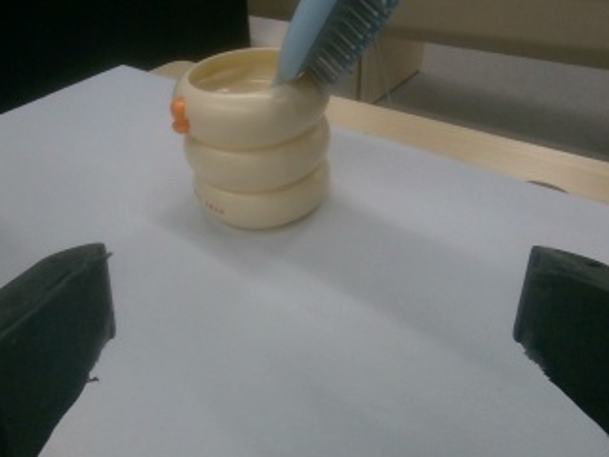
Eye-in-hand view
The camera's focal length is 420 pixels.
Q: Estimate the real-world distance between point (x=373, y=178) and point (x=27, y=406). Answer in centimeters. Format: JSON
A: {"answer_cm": 30.7}
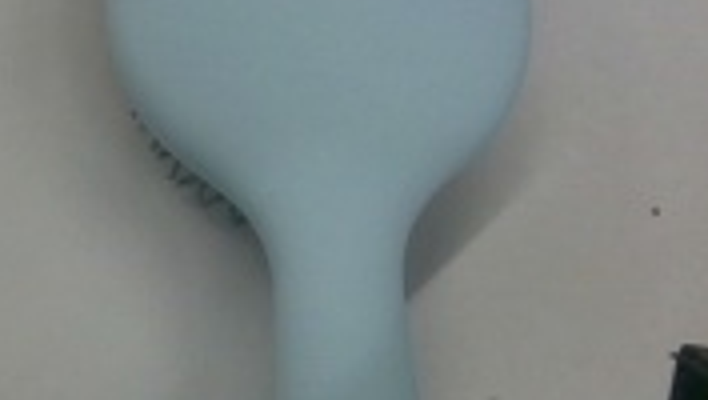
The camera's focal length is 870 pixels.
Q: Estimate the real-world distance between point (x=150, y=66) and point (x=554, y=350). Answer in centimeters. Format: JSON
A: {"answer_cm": 9.3}
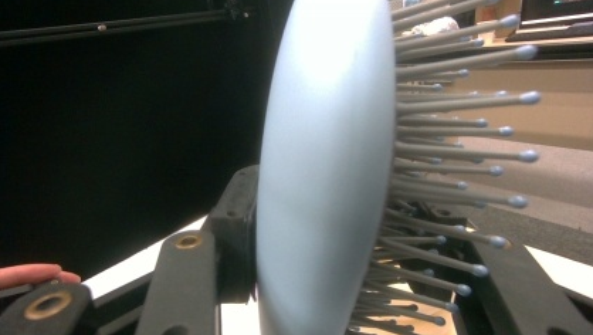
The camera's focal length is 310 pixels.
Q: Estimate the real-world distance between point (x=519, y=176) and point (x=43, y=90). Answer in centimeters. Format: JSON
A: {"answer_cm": 212.7}
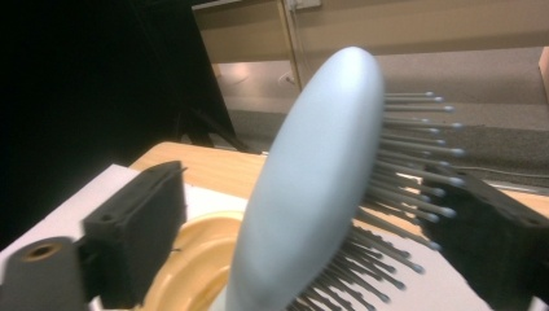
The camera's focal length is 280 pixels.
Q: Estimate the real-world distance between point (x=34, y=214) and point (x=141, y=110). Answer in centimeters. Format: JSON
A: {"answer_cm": 57.9}
